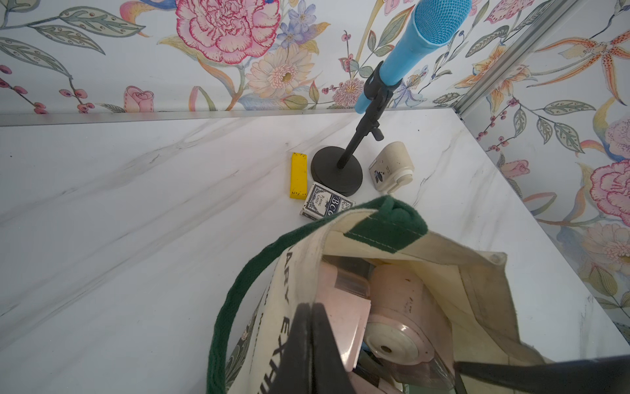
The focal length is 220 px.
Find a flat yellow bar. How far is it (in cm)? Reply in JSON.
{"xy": [299, 174], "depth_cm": 41.6}
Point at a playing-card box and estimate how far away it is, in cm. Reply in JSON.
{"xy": [325, 202], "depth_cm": 39.6}
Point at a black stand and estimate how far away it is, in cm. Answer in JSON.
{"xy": [337, 171], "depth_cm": 44.2}
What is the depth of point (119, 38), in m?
0.321
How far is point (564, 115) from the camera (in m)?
0.556
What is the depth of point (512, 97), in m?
0.648
